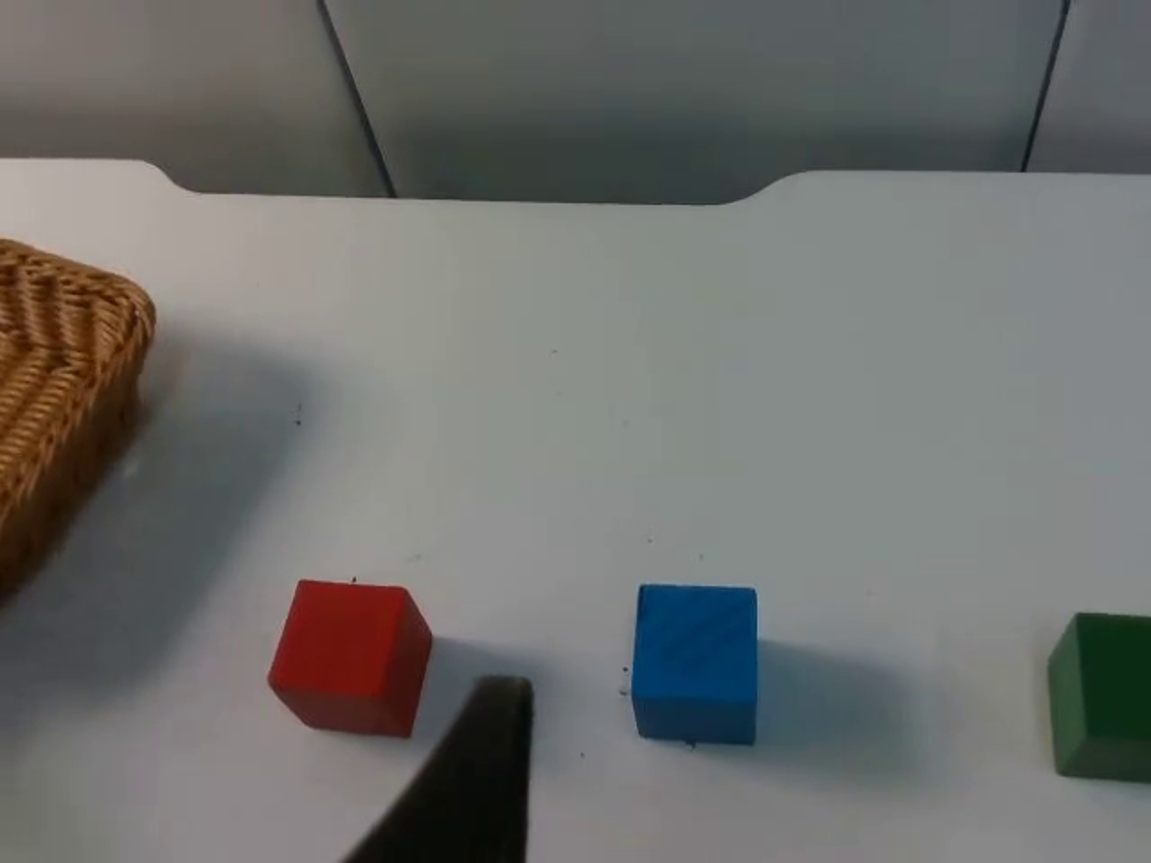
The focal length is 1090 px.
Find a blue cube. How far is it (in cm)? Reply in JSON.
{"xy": [695, 662], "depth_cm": 43.3}
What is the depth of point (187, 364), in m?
0.628
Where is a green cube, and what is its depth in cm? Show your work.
Location: (1101, 720)
Endpoints: (1098, 613), (1098, 779)
Size in the image = 779 - 613 = 166 px
Actual size ~ 6.7 cm
Depth = focal length * actual size / size in the image = 1090 * 6.7 / 166 = 44.0 cm
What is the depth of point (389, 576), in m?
0.533
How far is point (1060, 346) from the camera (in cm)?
55.6
